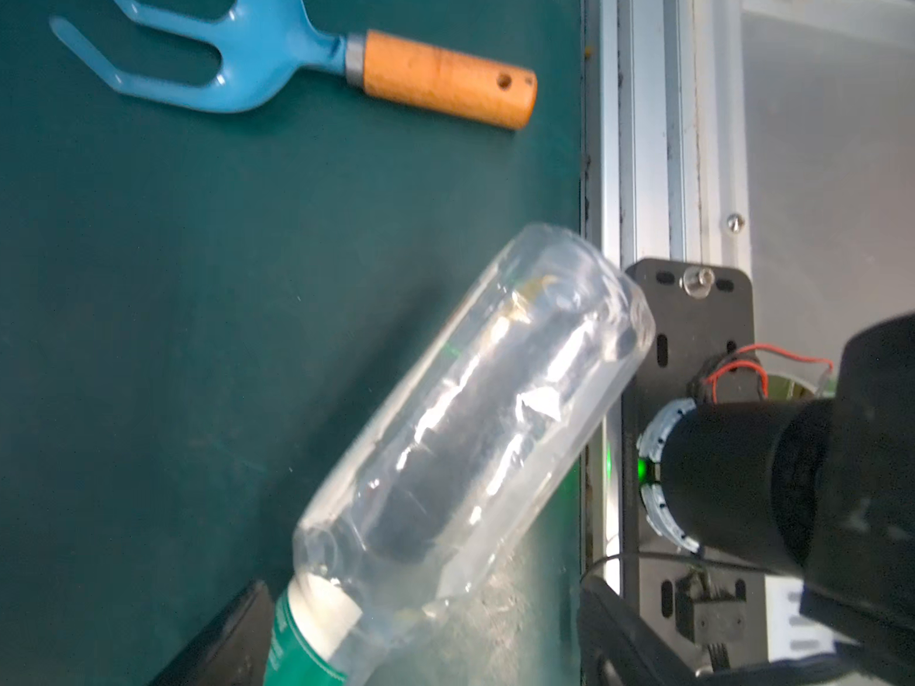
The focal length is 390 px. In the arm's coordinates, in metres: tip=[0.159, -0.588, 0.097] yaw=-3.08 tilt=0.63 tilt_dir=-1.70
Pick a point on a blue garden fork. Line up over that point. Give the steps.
Blue garden fork: pixel (245, 65)
Where the gripper would land: (393, 514)
Gap right in the picture ≈ -0.069 m
Gap up in the picture ≈ 0.186 m
Picture right, in the arm's axes = (cos(yaw), sin(yaw)) = (cos(-3.08), sin(-3.08)) = (-0.998, -0.062)
Picture up, in the arm's axes = (-sin(yaw), cos(yaw)) = (0.062, -0.998)
Move = gap right * picture right + gap up * picture up = -0.069 * (-0.998, -0.062) + 0.186 * (0.062, -0.998) = (0.080, -0.181) m
Goal = tip + move = (0.159, -0.588) + (0.080, -0.181) = (0.239, -0.769) m
Length of the move = sqrt(0.080^2 + (-0.181)^2) = 0.198 m
Lined up to begin with (within 0.02 m)? 0.198 >= 0.02, so no
